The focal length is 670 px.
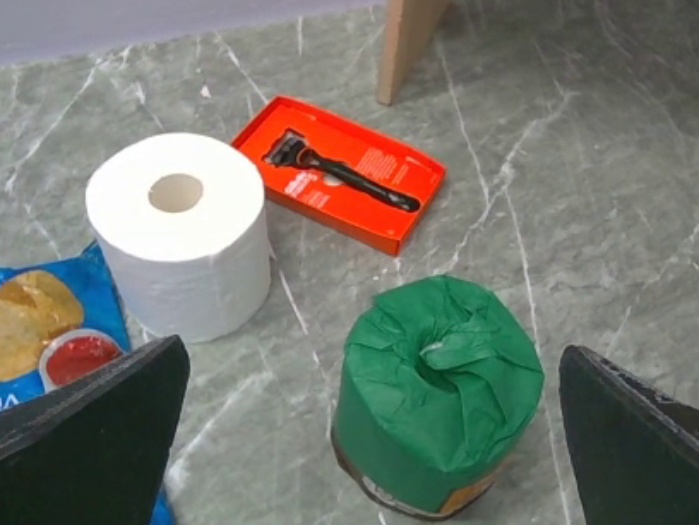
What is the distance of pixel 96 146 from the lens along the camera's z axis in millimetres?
602

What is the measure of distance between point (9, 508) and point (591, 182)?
1.967 ft

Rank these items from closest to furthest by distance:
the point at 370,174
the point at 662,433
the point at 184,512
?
the point at 662,433 < the point at 184,512 < the point at 370,174

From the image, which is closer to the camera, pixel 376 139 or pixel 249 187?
pixel 249 187

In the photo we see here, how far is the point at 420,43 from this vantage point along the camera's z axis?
0.681m

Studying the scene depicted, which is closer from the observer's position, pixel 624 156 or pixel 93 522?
pixel 93 522

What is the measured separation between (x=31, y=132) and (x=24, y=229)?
0.354 feet

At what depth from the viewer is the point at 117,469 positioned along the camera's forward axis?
117 mm

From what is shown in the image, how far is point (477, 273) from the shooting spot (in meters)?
0.543

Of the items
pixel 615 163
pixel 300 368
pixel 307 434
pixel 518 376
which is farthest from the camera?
pixel 615 163

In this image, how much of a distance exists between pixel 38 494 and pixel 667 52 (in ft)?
2.653

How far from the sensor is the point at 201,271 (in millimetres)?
426

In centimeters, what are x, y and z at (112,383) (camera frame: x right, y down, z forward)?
(-4.1, 2.1, 11.7)

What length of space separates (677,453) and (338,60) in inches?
25.62

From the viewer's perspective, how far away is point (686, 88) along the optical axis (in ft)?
2.311

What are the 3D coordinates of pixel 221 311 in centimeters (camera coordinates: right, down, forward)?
(-8.7, 3.4, 47.1)

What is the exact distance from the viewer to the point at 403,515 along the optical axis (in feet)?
1.403

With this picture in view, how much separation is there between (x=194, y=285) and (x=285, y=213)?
151 mm

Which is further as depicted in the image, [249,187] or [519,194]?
[519,194]

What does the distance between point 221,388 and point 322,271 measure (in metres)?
0.123

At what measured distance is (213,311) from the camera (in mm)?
466

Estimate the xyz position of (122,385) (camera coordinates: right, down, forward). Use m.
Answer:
(-0.040, 0.022, 0.120)

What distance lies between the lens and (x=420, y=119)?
2.124ft
